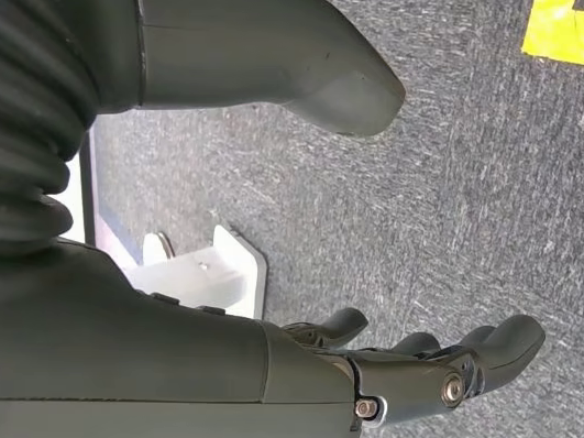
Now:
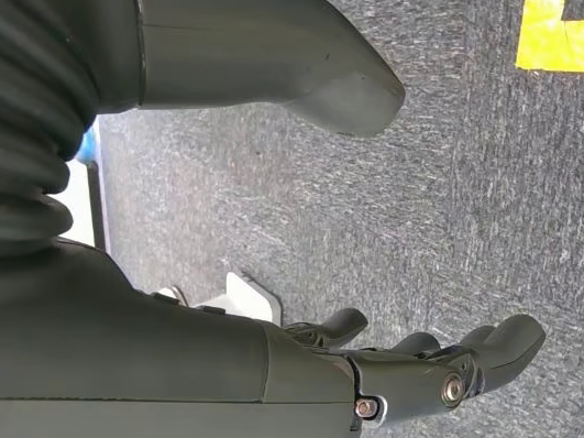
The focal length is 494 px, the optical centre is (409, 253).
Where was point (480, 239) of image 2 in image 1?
[468, 220]
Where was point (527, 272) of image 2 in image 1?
[511, 258]
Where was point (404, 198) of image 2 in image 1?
[398, 171]
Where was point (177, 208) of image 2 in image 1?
[168, 154]
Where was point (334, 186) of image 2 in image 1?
[329, 150]
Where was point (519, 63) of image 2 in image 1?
[525, 48]
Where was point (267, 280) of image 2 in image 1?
[255, 236]
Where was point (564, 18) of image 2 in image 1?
[576, 7]
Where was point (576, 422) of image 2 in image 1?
[543, 405]
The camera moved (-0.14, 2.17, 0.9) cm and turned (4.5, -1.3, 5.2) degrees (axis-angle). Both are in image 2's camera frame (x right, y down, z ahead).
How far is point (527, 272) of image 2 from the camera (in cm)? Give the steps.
Match in image 1: (511, 258)
Lens distortion: small
Without the rotation = (511, 258) rotated by (-4.5, 1.3, -5.2) degrees = (525, 287)
Disparity in y = 287 - 272 = 15 px
Pixels from centre = 287 - 253 = 34 px
Depth = (focal length * move down - pixels from centre * move ahead) / disparity = (494 * 2.17 - 34 * 0.9) / 15 = (1071.98 - 30.6) / 15 = 1041.38 / 15 = 69.4 cm
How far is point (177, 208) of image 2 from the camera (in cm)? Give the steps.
Match in image 1: (168, 154)
Lens distortion: small
Without the rotation = (168, 154) rotated by (-4.5, 1.3, -5.2) degrees = (178, 216)
Disparity in y = 216 - 208 = 8 px, too small to triangulate
Estimated depth ~ 150.2 cm
